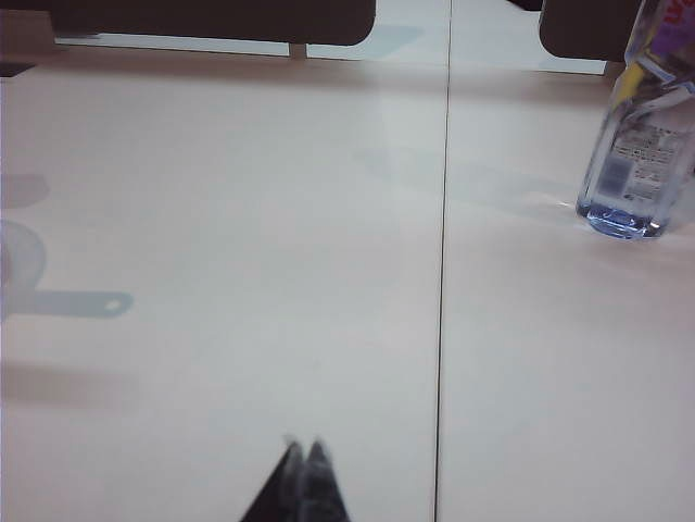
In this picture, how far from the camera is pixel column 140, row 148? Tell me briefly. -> The camera sees pixel column 140, row 148 at a depth of 449 mm.
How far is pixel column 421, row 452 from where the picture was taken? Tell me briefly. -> Looking through the camera, pixel column 421, row 452 is about 219 mm away.
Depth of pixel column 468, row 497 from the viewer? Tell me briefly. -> Looking through the camera, pixel column 468, row 497 is about 204 mm away.
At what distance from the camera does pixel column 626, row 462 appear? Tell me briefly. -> The distance between the lens and pixel column 626, row 462 is 217 mm.
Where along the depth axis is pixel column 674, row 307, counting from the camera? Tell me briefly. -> Pixel column 674, row 307 is at a depth of 295 mm.
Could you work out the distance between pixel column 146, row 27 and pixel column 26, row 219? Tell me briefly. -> The distance from pixel column 146, row 27 to pixel column 26, row 219 is 403 mm.
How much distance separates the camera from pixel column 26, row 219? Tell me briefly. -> The distance from the camera to pixel column 26, row 219 is 359 mm.
